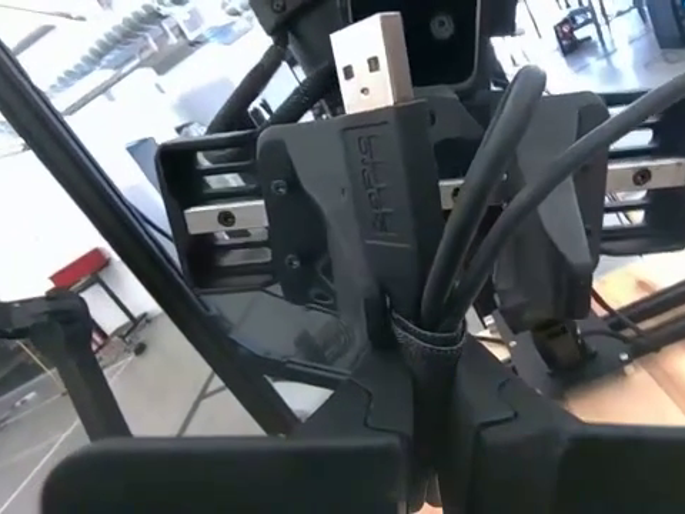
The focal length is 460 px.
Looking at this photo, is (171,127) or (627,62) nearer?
(627,62)

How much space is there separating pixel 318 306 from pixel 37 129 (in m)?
0.45

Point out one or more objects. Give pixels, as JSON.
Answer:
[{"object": "silver plug", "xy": [373, 64]}]

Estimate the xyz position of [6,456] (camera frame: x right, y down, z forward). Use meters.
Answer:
(-2.770, 1.648, 3.952)

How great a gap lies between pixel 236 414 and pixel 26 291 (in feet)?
11.88

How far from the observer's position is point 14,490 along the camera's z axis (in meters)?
3.25

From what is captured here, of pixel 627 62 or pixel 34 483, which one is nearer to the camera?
pixel 34 483

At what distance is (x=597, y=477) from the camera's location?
0.04m

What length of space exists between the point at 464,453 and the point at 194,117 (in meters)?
5.55

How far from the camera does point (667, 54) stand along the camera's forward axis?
3.91 metres

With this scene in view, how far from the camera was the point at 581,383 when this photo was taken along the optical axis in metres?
0.52

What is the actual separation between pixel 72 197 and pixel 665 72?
4.54 meters

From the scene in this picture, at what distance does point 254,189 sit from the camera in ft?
0.55

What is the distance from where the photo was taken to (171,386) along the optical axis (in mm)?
3528

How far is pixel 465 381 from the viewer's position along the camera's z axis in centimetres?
7.2

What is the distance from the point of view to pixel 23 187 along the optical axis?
478.0 cm

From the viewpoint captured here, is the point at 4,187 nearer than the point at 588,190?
No

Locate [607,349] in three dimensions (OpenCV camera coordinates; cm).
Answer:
(31.3, 10.9, 52.5)
